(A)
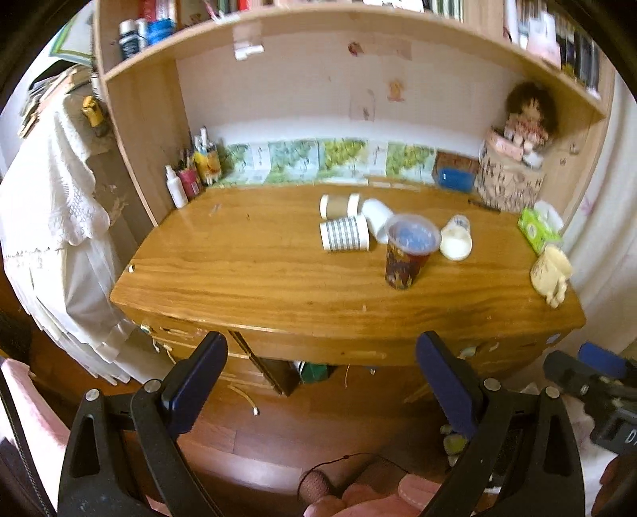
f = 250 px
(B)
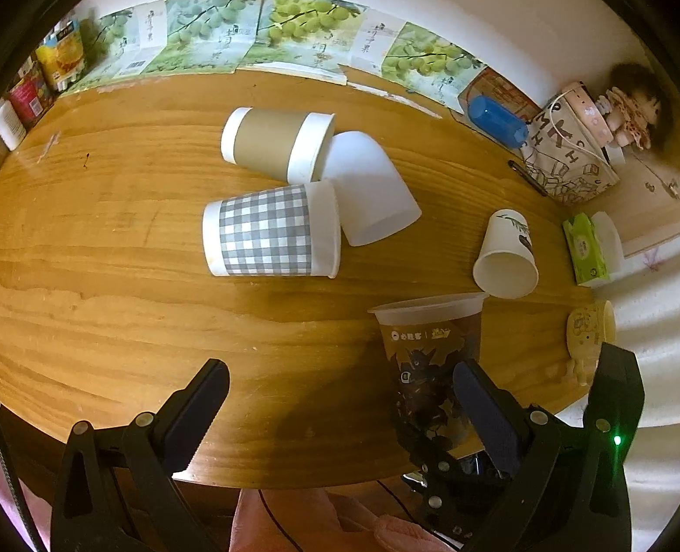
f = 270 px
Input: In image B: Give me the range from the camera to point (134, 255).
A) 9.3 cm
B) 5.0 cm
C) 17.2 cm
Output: C
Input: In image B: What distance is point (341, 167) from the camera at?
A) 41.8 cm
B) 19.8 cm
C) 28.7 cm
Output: B
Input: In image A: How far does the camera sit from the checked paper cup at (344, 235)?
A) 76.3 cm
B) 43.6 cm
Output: B
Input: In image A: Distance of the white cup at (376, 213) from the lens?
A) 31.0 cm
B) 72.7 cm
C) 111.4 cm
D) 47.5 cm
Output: D
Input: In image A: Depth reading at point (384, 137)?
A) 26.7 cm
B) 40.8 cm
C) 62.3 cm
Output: C
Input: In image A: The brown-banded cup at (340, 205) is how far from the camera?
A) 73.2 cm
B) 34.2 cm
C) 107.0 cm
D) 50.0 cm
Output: D
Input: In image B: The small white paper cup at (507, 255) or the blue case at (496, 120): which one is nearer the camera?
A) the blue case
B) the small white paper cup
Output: B
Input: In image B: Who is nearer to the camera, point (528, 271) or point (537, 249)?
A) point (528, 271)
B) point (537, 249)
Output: A
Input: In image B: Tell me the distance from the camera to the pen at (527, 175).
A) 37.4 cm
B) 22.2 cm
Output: A
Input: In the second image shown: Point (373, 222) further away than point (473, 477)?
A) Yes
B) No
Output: A
